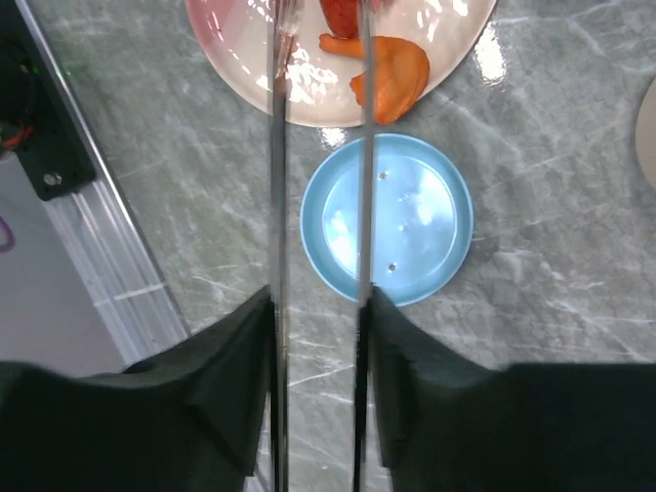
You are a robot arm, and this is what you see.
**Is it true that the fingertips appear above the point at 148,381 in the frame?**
yes

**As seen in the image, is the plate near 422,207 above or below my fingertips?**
above

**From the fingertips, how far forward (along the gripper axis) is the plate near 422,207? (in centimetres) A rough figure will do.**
11 cm

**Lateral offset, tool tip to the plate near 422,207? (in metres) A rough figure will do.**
right 0.06 m

